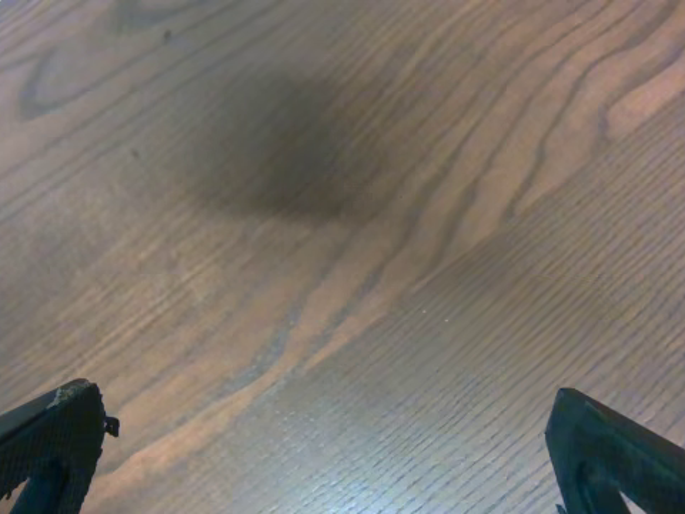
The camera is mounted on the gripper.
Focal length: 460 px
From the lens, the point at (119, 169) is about 29.4 centimeters away.
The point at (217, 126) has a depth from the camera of 29.4 centimeters.
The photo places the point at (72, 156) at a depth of 29.9 centimeters.
